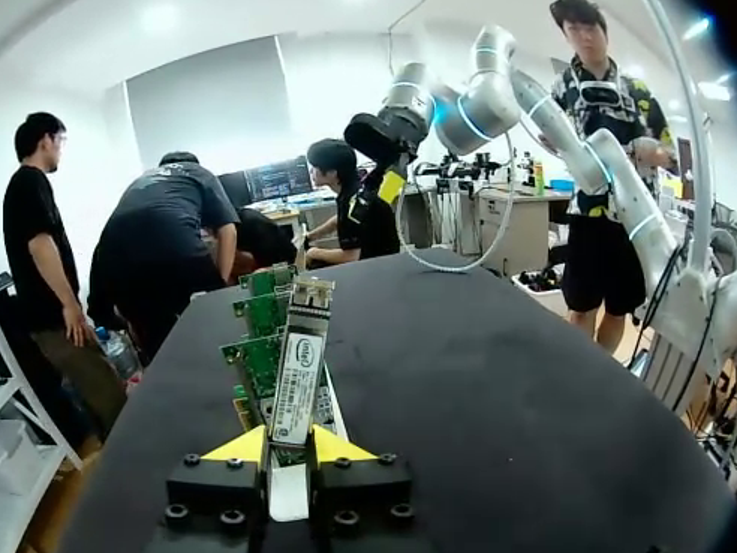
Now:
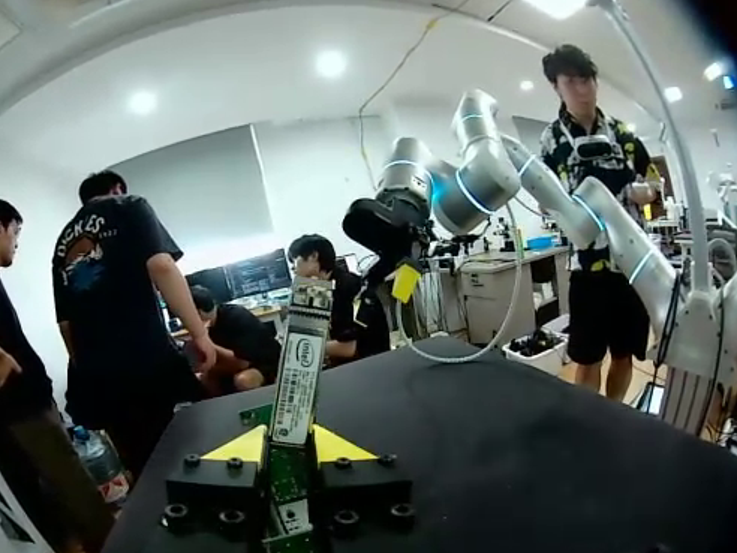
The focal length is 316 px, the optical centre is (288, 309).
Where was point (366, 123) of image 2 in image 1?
[395, 41]
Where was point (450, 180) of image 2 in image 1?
[451, 104]
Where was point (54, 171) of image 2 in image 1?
[72, 89]
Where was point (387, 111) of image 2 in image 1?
[417, 32]
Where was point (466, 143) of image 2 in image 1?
[474, 73]
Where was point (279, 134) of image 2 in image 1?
[304, 45]
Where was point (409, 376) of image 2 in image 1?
[403, 280]
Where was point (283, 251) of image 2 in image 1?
[304, 156]
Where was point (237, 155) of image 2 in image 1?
[259, 64]
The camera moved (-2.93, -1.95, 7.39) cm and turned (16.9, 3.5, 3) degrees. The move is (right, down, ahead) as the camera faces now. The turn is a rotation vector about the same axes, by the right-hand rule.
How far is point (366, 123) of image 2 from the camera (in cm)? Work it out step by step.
Match in image 1: (395, 41)
Lens distortion: too large to triangulate
Estimated depth: about 292.4 cm
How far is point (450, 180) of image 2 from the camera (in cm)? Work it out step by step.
Match in image 1: (451, 104)
Lens distortion: too large to triangulate
Estimated depth: about 46.3 cm
